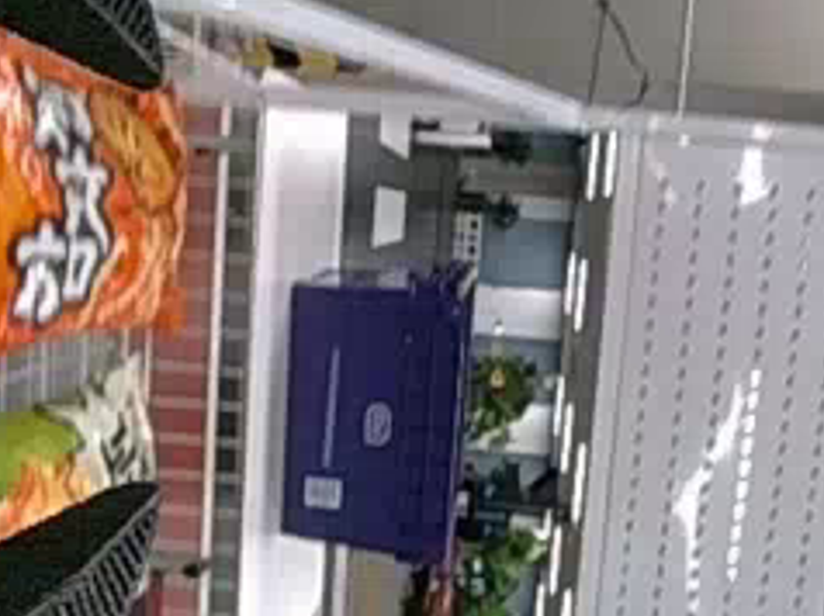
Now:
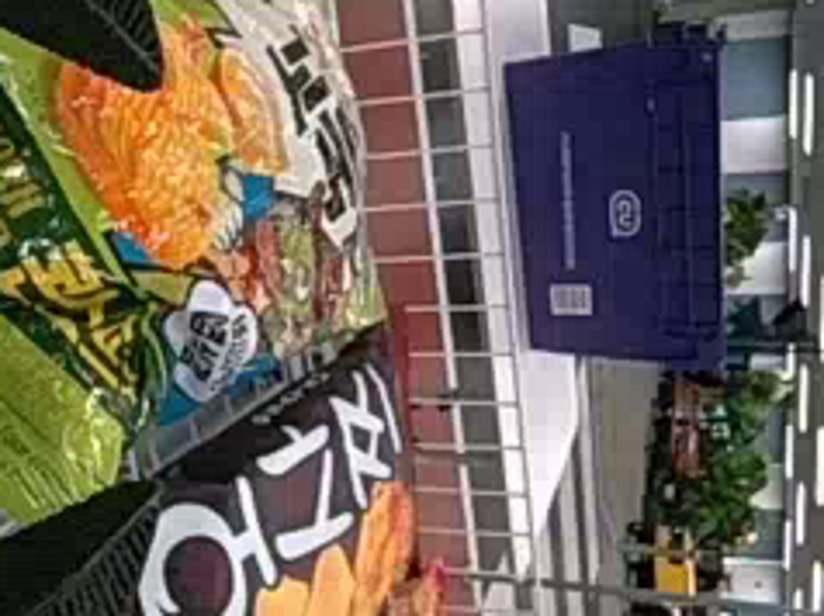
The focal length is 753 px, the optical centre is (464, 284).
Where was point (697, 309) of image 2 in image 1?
[429, 514]
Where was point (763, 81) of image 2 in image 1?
[546, 256]
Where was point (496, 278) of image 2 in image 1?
[257, 472]
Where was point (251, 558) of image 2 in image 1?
out of view
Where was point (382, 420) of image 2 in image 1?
out of view
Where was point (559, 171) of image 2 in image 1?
[327, 380]
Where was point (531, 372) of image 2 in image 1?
[279, 554]
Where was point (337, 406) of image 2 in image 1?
out of view
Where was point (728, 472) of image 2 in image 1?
out of view
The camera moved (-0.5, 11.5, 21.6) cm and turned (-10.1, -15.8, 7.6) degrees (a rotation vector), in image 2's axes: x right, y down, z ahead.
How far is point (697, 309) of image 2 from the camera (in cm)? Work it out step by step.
Same point in image 1: (429, 514)
Lens distortion: small
Without the rotation = (429, 514) rotated by (10.1, 15.8, -7.6) degrees = (659, 368)
Disparity in y = 368 - 309 = 59 px
Pixels from centre = 368 - 284 = 84 px
Depth = (focal length * move down - pixels from centre * move ahead) / disparity = (753 * 11.5 - 84 * 21.6) / 59 = (8659.5 - 1814.4) / 59 = 6845.1 / 59 = 116.0 cm
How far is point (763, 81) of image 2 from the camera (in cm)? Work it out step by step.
Same point in image 1: (546, 256)
Lens distortion: small
Without the rotation = (546, 256) rotated by (10.1, 15.8, -7.6) degrees = (759, 87)
Disparity in y = 87 - 81 = 6 px, too small to triangulate
Estimated depth ~ 1155.4 cm
